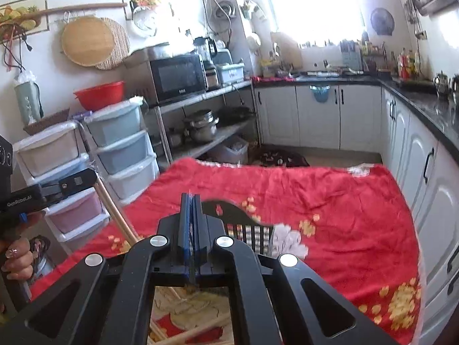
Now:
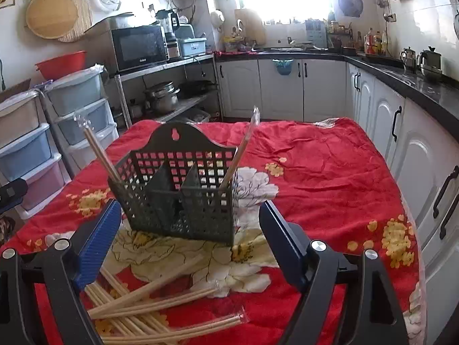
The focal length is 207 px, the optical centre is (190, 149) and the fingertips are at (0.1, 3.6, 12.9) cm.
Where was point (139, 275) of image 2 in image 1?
[177, 323]
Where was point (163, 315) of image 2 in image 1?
out of view
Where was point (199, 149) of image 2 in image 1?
[240, 223]
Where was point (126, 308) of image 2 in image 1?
out of view
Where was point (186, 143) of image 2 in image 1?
[229, 216]
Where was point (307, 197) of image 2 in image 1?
[333, 259]
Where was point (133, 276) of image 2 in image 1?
[171, 324]
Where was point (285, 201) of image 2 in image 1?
[313, 263]
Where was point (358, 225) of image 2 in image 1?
[372, 290]
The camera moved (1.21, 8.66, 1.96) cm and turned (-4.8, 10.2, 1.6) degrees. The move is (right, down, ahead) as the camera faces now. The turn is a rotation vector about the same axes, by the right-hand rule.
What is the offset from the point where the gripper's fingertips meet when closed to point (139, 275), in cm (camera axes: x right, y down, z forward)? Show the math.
In image 1: (177, 323)
Lens distortion: too large to triangulate
Depth ≈ 24.2 cm
Right of the camera ≈ -7.0 cm
Down from the camera ≈ 17.4 cm
From the fingertips = (right, down, depth) - fingertips = (-7.0, 17.4, 24.2) - (0.1, 3.6, 12.9) = (-7.1, 13.8, 11.3) cm
Is that point where the fingertips would close? no
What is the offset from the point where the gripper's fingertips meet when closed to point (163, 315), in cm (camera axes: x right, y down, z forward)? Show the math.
In image 1: out of view, so can't triangulate
Depth ≈ 18.6 cm
Right of the camera ≈ -3.2 cm
Down from the camera ≈ 19.7 cm
From the fingertips = (right, down, depth) - fingertips = (-3.2, 19.7, 18.6) - (0.1, 3.6, 12.9) = (-3.3, 16.1, 5.7) cm
Is that point where the fingertips would close? no
